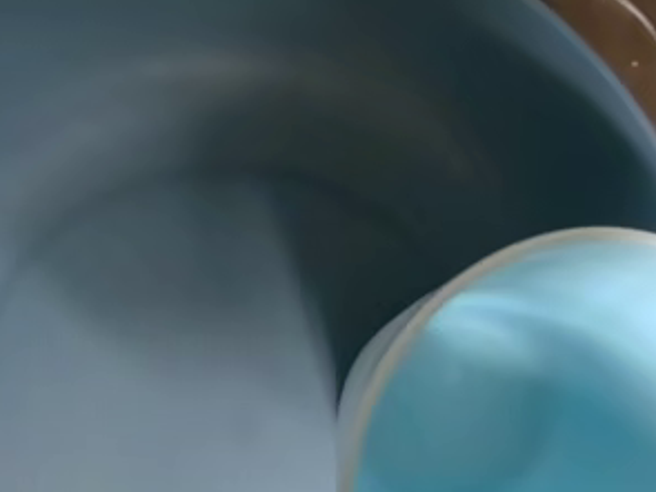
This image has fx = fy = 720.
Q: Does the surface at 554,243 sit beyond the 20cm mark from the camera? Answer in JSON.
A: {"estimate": false}
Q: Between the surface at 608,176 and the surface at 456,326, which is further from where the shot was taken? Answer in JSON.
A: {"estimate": "surface at 456,326"}
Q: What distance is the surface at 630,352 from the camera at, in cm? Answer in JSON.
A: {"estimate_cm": 14.0}
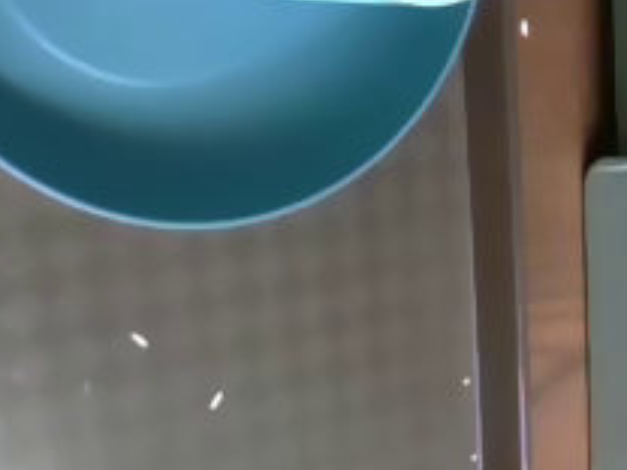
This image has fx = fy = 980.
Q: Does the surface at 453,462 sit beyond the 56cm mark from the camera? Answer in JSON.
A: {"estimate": false}
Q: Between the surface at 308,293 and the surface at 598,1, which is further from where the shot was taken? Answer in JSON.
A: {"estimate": "surface at 598,1"}
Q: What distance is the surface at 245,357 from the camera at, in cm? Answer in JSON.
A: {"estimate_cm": 35.3}
